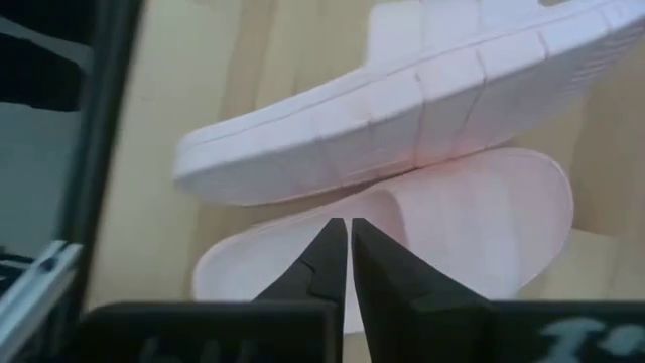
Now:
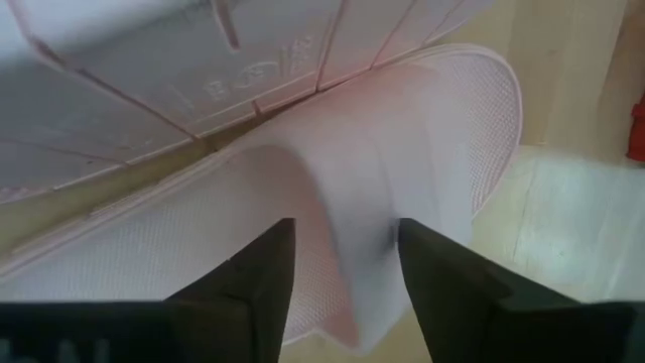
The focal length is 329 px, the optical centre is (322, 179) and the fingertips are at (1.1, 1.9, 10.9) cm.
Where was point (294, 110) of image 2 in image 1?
[399, 178]
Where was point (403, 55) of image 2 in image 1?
[472, 153]
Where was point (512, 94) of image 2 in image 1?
[562, 188]
